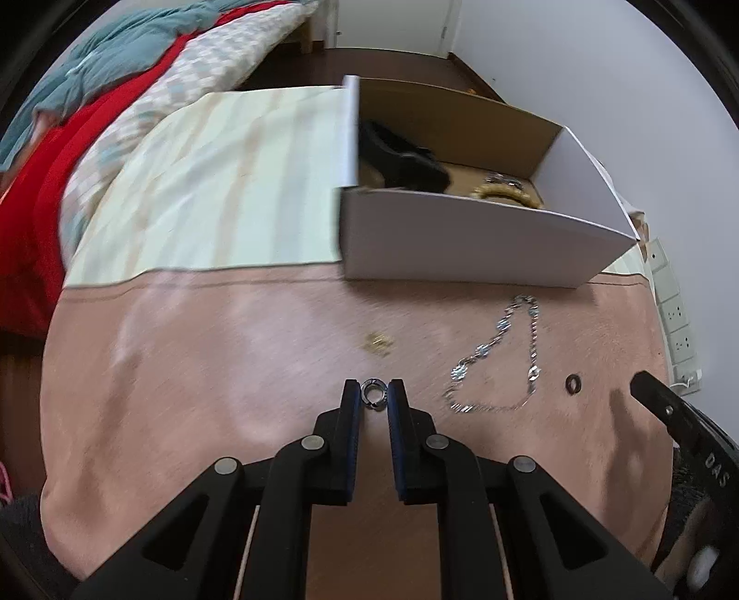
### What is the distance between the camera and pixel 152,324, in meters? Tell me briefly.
In camera coordinates, pixel 152,324 has a depth of 0.133 m.

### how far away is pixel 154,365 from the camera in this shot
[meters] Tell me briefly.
Pixel 154,365 appears at a camera distance of 0.125 m.

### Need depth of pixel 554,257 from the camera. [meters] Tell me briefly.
The distance between the lens and pixel 554,257 is 0.137 m.

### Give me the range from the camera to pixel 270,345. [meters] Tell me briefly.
From where the picture was taken, pixel 270,345 is about 0.140 m away.

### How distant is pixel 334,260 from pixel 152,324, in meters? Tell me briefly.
A string stretched from pixel 152,324 to pixel 334,260 would measure 0.120 m.

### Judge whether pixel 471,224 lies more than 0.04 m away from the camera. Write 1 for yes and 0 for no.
1

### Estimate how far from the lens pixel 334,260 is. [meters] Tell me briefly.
The z-distance from the camera to pixel 334,260 is 0.162 m.

